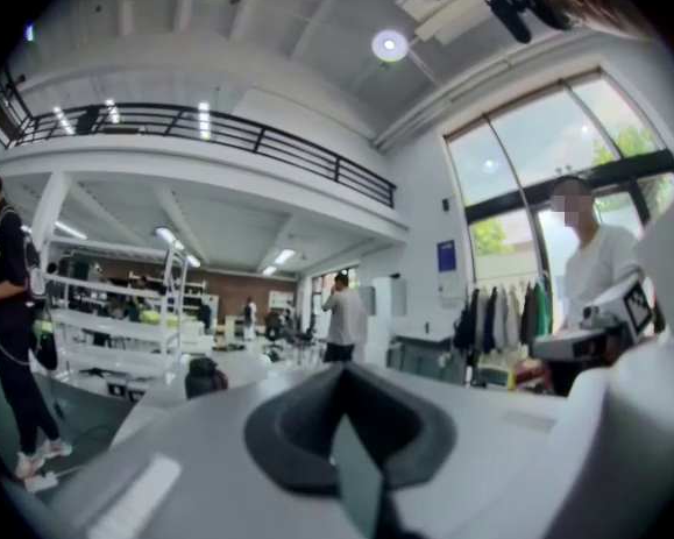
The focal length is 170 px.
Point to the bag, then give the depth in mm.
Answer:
(205, 377), 458 mm

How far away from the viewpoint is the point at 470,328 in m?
1.71

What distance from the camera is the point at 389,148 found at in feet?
12.03

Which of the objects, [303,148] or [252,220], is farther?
[252,220]

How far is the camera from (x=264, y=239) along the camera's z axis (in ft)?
12.72

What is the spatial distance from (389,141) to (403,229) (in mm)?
2084

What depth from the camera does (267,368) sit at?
10.605ft

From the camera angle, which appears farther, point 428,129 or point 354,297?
point 428,129

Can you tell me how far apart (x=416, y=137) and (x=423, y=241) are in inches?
93.51

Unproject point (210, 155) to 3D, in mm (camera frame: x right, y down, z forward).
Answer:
(-1366, -1241, 1477)

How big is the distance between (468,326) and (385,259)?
201.9cm

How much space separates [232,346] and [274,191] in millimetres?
4219

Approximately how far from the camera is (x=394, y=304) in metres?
2.74

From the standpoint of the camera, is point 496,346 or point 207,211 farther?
point 207,211

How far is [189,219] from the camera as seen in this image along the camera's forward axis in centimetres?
278.2

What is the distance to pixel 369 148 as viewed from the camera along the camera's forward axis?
11.309 feet

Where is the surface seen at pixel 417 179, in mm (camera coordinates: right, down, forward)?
(1526, -1736, 2995)

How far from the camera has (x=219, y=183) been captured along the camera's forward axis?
5.269ft
